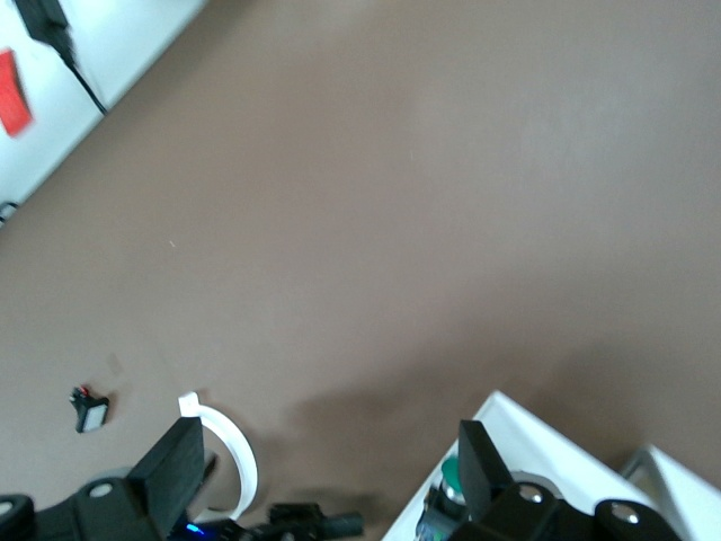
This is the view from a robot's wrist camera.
Query: How far from the camera would you say the point at (701, 63) is (centimetres)?
Result: 32.9cm.
Query: What's the depth to the point at (39, 330) (centimetres)?
Result: 67.1cm.
Query: What distance is the point at (267, 130) from the camera at (centimetres)?
Result: 47.5cm.
Query: is the point at (327, 365) further away than 90cm from cam
Result: No.
Query: Camera distance of the point at (394, 249) (centimetres)?
Result: 44.0cm.
Query: Check: the point at (302, 152) nearer than 20cm to camera?
Result: No.
Query: Along the viewing direction, how far away is the point at (501, 381) (centimetres)?
Result: 41.7cm.
Query: Tell me how far it is between the point at (39, 330) and the point at (501, 381). (Unit: centimetres)
Result: 68.5cm.
